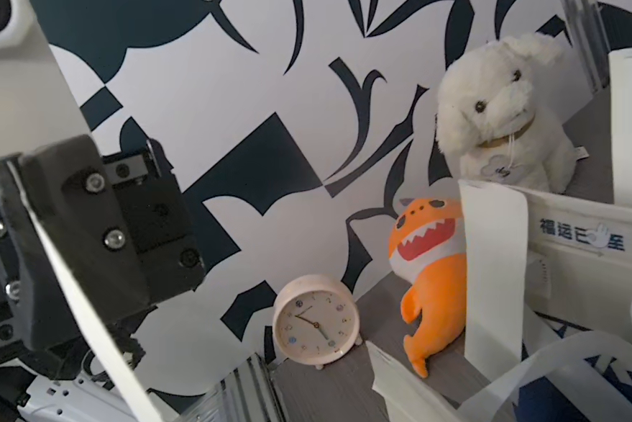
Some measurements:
Prompt: Which way must the orange plush shark move to reach the clock, left or right?
Response: Left

Prompt: From what you can see, is the clock too wide to fit between fingers opened to 0.3 m? (Y/N)
Response: N

Prompt: in the picture, is the orange plush shark down or up relative to the clock?
Response: Up

